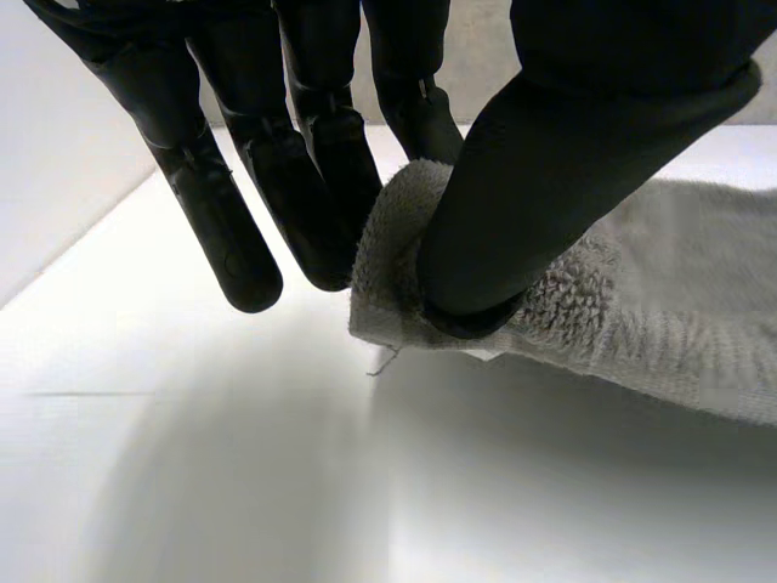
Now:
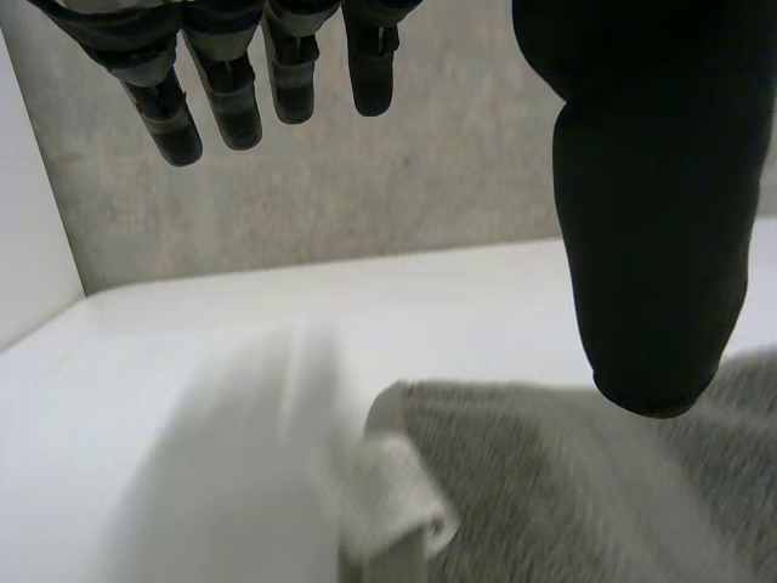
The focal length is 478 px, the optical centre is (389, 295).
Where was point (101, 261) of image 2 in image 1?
[205, 106]
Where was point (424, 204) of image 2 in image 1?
[452, 85]
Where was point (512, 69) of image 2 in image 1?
out of view
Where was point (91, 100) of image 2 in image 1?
out of view
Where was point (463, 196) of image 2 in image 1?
[483, 81]
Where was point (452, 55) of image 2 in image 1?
out of view
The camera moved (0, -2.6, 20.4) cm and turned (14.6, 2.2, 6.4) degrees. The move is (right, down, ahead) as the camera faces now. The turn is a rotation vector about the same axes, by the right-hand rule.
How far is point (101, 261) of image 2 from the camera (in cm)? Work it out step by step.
Same point in image 1: (205, 106)
Lens distortion: small
Corrected for the turn = (205, 106) rotated by (-14.6, -2.2, -6.4) degrees = (183, 256)
Parallax in x = 183 − 101 = 82 px
Pixels from centre = 183 − 389 = -206 px
Depth = (focal length × move right − pixels from centre × move ahead) / parallax = (478 × 0 − (-206) × 20.4) / 82 = (0 − (-4202.4)) / 82 = 4202.4 / 82 = 51.2 cm
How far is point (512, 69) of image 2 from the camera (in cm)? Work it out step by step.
Same point in image 1: out of view, so can't triangulate
Estimated depth ≈ 48.8 cm
